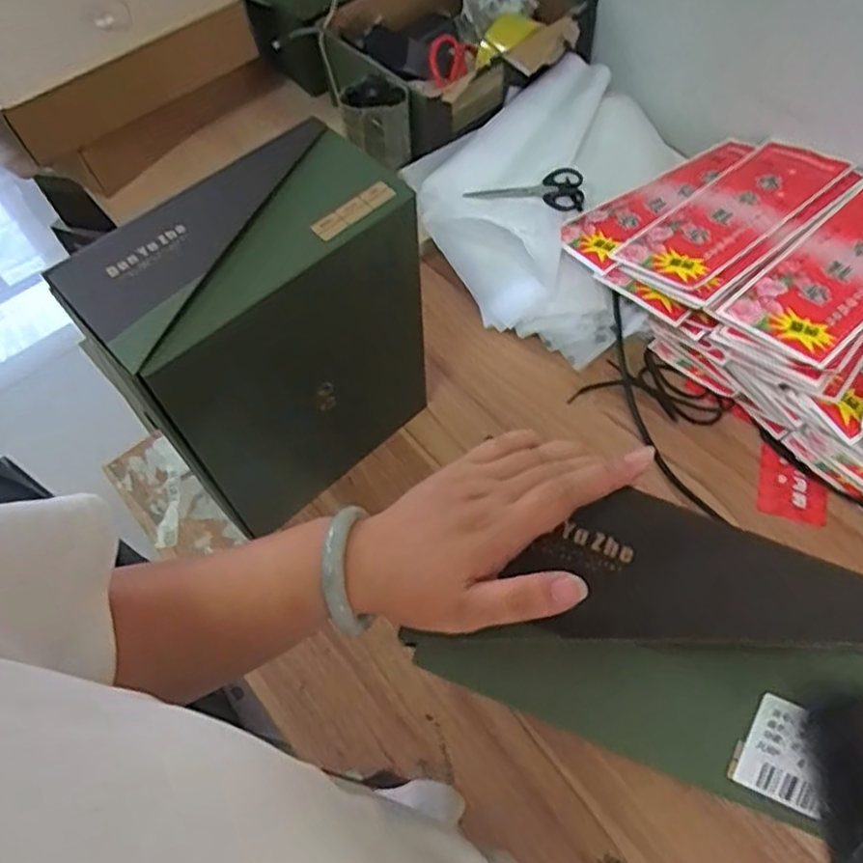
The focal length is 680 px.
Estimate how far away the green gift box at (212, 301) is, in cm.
62.8
